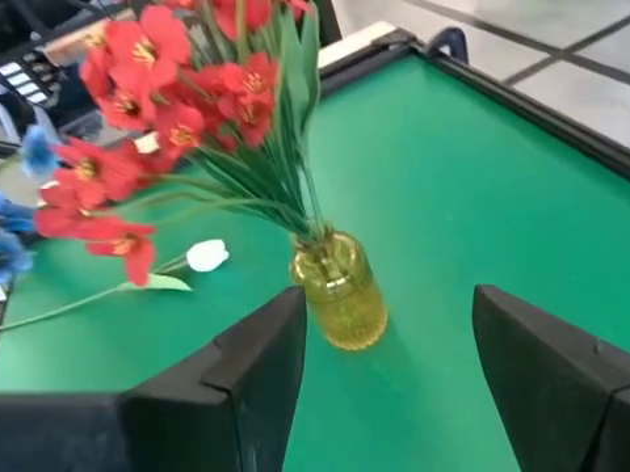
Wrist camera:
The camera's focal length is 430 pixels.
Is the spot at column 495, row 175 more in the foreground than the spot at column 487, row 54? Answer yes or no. Yes
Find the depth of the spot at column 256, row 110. 20.6 cm
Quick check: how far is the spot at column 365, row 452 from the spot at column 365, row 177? 31.5 cm
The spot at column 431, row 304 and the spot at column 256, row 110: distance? 25.4 cm
